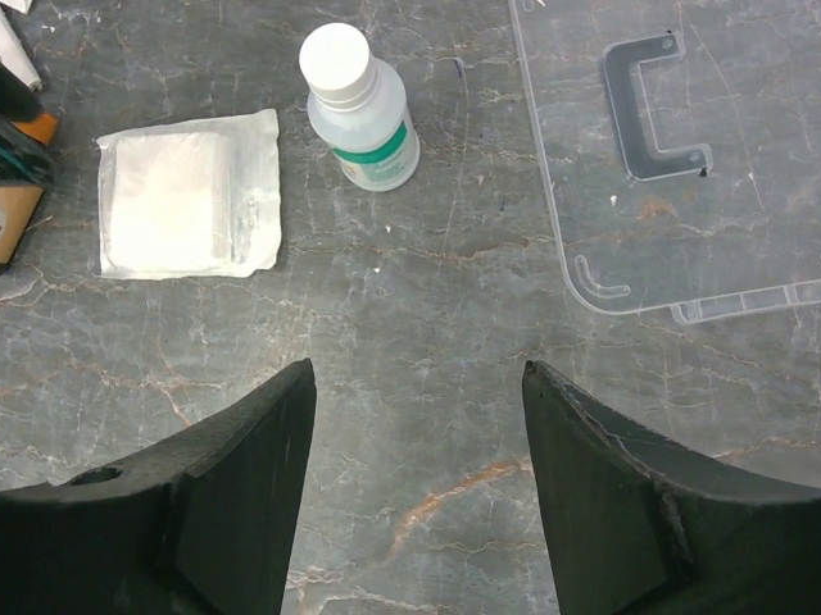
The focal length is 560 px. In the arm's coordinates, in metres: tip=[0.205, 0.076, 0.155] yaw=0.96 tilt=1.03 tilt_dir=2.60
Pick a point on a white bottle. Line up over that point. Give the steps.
White bottle: pixel (359, 118)
Where the gripper would land: (449, 380)
Gap right in the picture ≈ -0.033 m
Gap up in the picture ≈ 0.110 m
Picture right, in the arm's axes = (cos(yaw), sin(yaw)) = (cos(0.96), sin(0.96)) = (0.574, 0.819)
Picture up, in the arm's axes = (-sin(yaw), cos(yaw)) = (-0.819, 0.574)
Move = gap right × picture right + gap up × picture up = -0.033 × (0.574, 0.819) + 0.110 × (-0.819, 0.574) = (-0.109, 0.036) m
Target = tip + move = (0.205, 0.076) + (-0.109, 0.036) = (0.096, 0.112) m
Length of the move = √((-0.109)² + 0.036²) = 0.115 m
Lined up to begin with (within 0.02 m)? 0.115 ≥ 0.02, so no
